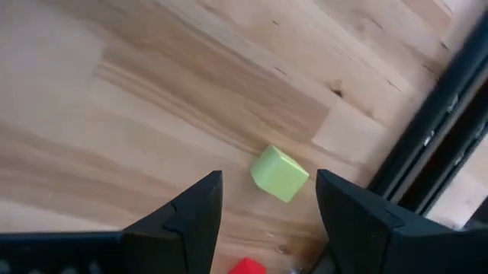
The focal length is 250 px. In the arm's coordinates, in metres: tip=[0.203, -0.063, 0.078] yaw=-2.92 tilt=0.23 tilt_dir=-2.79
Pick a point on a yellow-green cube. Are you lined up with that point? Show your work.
Yellow-green cube: at (278, 173)
Where the gripper would land: (234, 123)
Offset right in the image ≈ 0.029 m
Offset up in the image ≈ -0.032 m
Image right, in the arm's axes = (cos(yaw), sin(yaw)) = (cos(-2.92), sin(-2.92)) = (-0.976, -0.220)
Image up, in the arm's axes = (-sin(yaw), cos(yaw)) = (0.220, -0.976)
Move = offset right × image right + offset up × image up = 0.029 × (-0.976, -0.220) + (-0.032) × (0.220, -0.976) = (-0.035, 0.025) m
New position = tip + move = (0.203, -0.063) + (-0.035, 0.025) = (0.168, -0.038) m
Distance to move = √((-0.035)² + 0.025²) = 0.043 m
Lined up (within 0.02 m)? 0.043 ≥ 0.02, so no
